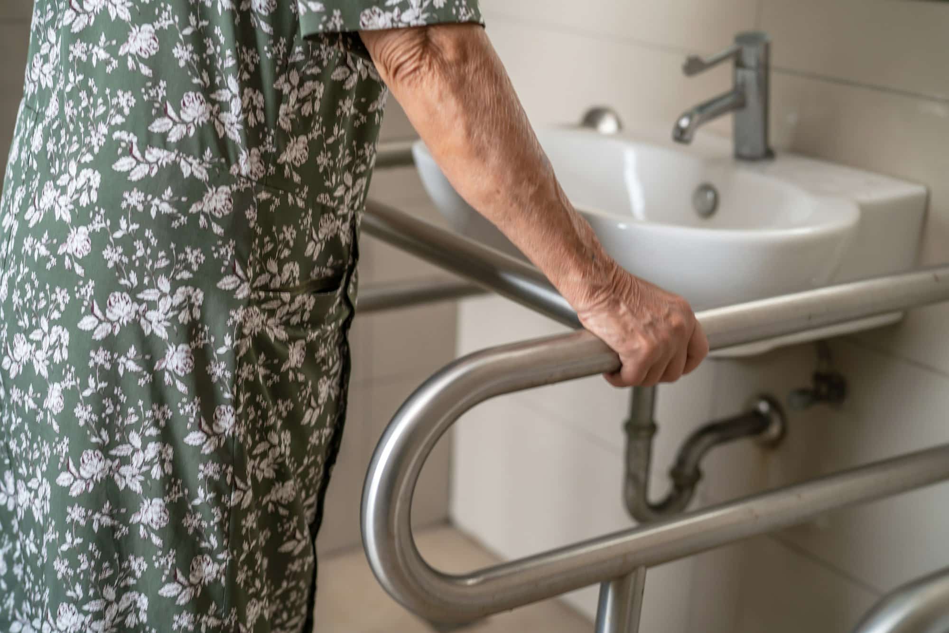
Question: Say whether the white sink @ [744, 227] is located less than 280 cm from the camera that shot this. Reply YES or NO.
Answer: YES

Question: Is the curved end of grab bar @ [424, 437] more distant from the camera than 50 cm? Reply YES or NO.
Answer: YES

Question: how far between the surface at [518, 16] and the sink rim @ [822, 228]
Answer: 87 cm

